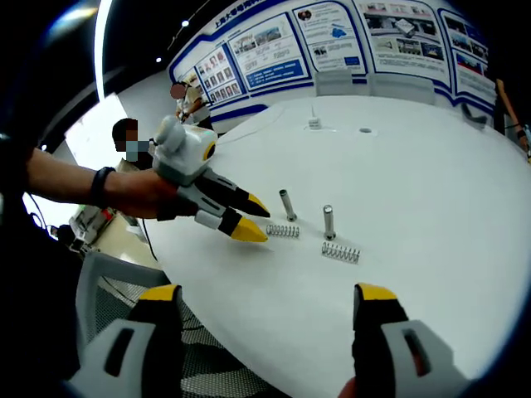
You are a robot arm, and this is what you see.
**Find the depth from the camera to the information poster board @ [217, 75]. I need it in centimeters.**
249.7 cm.

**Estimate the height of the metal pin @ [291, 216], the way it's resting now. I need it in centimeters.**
5.7 cm.

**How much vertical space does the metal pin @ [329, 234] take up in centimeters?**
5.8 cm.

